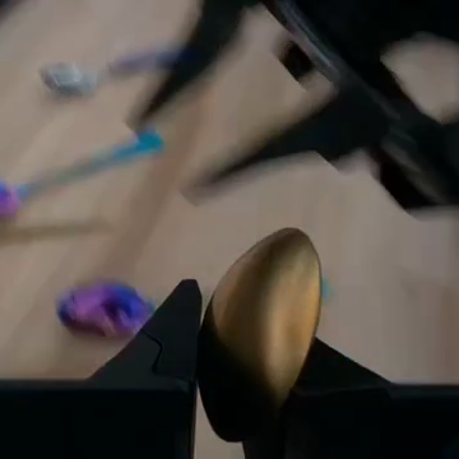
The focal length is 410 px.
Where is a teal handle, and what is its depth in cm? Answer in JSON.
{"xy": [145, 145], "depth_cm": 39.2}
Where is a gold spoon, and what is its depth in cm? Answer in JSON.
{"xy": [259, 325], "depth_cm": 7.0}
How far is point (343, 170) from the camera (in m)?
0.396
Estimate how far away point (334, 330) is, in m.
0.313
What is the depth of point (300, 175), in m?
0.389
